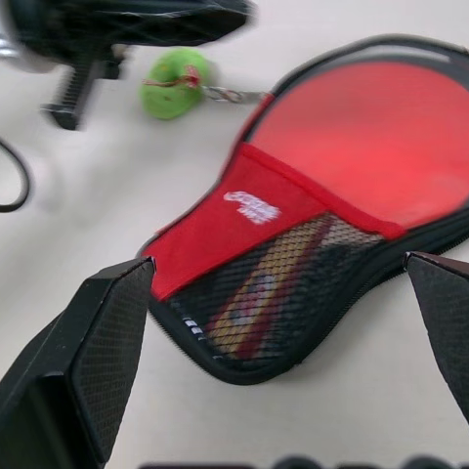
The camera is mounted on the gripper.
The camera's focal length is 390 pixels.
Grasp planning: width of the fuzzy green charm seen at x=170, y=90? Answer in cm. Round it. 5 centimeters
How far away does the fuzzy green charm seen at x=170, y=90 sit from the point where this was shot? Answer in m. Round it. 0.31 meters
